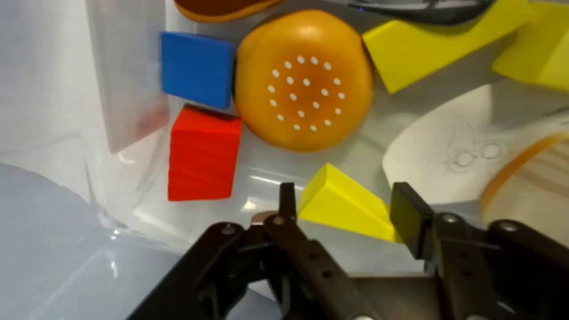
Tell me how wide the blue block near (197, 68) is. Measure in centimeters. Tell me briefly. Measured across, the blue block near (197, 68) comes to 4 centimeters.
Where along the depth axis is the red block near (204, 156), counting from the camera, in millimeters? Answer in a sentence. From the lens, the red block near (204, 156) is about 177 millimeters away.
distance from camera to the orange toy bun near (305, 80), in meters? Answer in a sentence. The depth of the orange toy bun near (305, 80) is 0.15 meters.
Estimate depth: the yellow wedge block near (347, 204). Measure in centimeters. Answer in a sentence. The yellow wedge block near (347, 204) lies at roughly 16 centimeters from the camera.
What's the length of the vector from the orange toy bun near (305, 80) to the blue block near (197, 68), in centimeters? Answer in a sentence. Measured point to point, the orange toy bun near (305, 80) and the blue block near (197, 68) are 5 centimeters apart.
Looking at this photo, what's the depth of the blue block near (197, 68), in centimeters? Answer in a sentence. In this image, the depth of the blue block near (197, 68) is roughly 16 centimeters.
